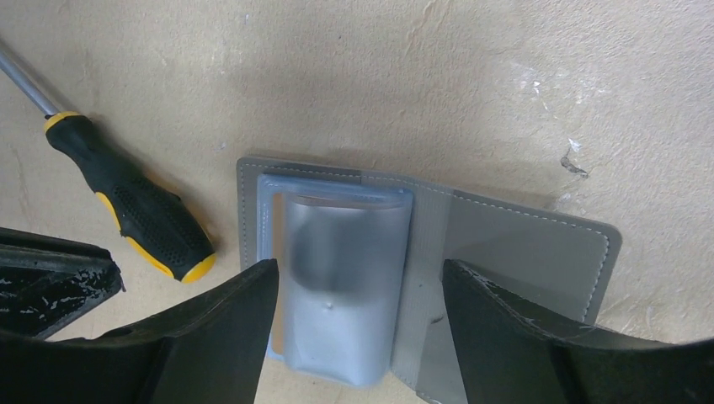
For the fingertips to be even with the black-and-yellow screwdriver, the arm must advance 2.6 cm.
Projected onto the approach axis, the distance from the fingertips to the curled pale blue-grey plastic sleeve seen at (345,219) comes to 1.0 cm.
Measured sideways from the fingers, the position of the curled pale blue-grey plastic sleeve seen at (345,219) is 0.5 cm left.
The off-center distance of the black-and-yellow screwdriver from the gripper centerline is 9.3 cm left.
